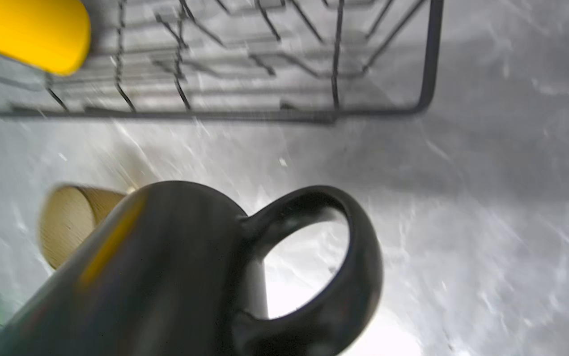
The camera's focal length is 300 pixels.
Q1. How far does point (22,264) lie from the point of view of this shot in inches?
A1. 14.5 inches

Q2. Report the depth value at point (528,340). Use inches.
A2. 8.4 inches

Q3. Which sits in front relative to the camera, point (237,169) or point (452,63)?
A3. point (452,63)

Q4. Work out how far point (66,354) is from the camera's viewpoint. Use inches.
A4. 1.9 inches

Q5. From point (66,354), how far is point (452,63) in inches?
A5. 10.7 inches

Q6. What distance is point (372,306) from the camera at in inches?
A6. 2.8 inches

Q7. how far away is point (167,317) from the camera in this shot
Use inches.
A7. 2.4 inches

